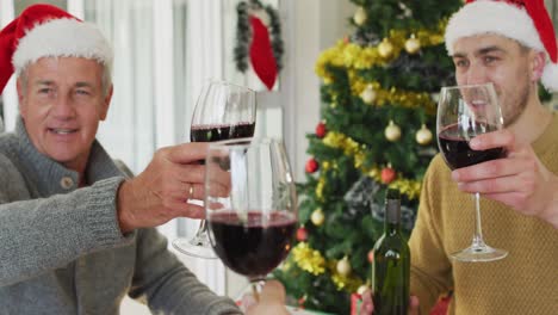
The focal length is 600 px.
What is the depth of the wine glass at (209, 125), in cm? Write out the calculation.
Endpoints: (231, 83), (196, 257)
Physical span ≈ 28.5 cm
Apparent span = sqrt((231 - 196)^2 + (257 - 83)^2) = 177 px
Distance = focal length * physical span / apparent span = 600 * 28.5 / 177 = 96.6 cm
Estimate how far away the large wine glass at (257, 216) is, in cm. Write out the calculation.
Endpoints: (247, 138), (256, 296)
Physical span ≈ 18.0 cm
Apparent span = sqrt((256 - 247)^2 + (296 - 138)^2) = 158 px
Distance = focal length * physical span / apparent span = 600 * 18.0 / 158 = 68.4 cm
